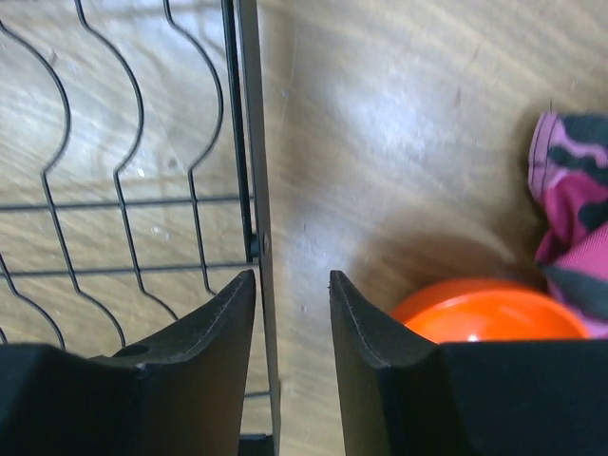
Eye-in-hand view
How far is the red-orange bowl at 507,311 from the end of the gripper fingers? Answer in inches. around 4.5 in
What forward advance puts the fingertips level with the pink camouflage cloth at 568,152? Answer in inches. around 2.0 in
If the gripper were to line up with the pink camouflage cloth, would it shift left or right? right
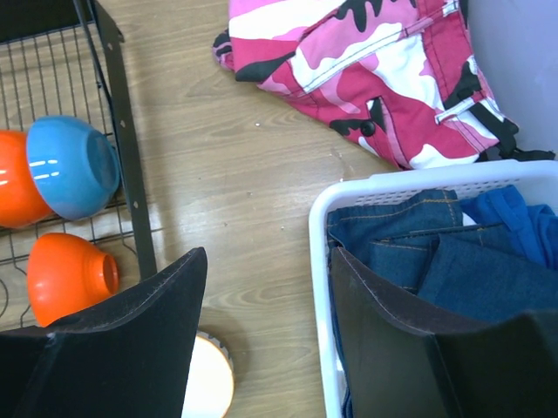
How far is the white laundry basket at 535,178 from the end of the gripper fingers? Answer in inches. around 12.3 in
What forward advance puts the fingertips level with the blue bowl at 72,160? Answer in inches. around 7.0 in
If the gripper were to line up with the pink garment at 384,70, would it shift left or right? right
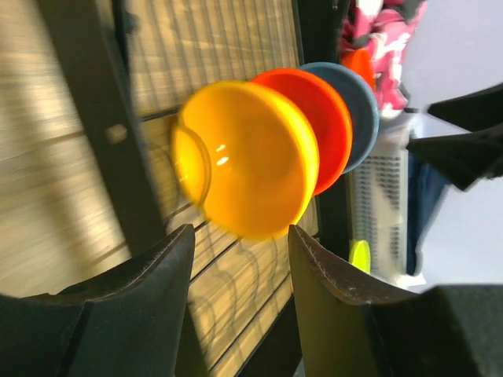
How far is the blue bowl at 358,97 from the end of the gripper fingers? Answer in inches. around 8.0 in
What forward advance puts the fingertips level with the yellow bowl at 245,147? Answer in inches. around 3.5 in
